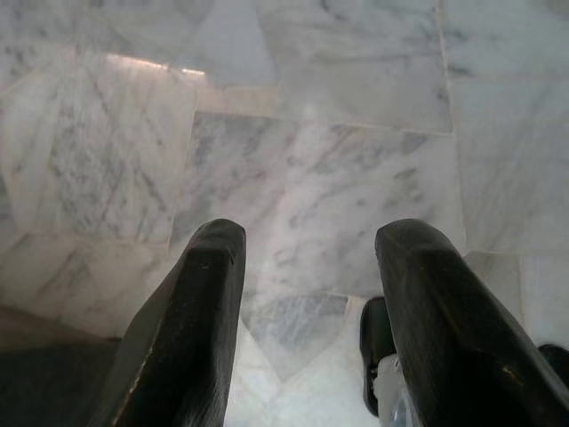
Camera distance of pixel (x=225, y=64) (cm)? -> 73.4
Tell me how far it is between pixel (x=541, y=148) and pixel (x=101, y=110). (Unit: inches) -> 33.7
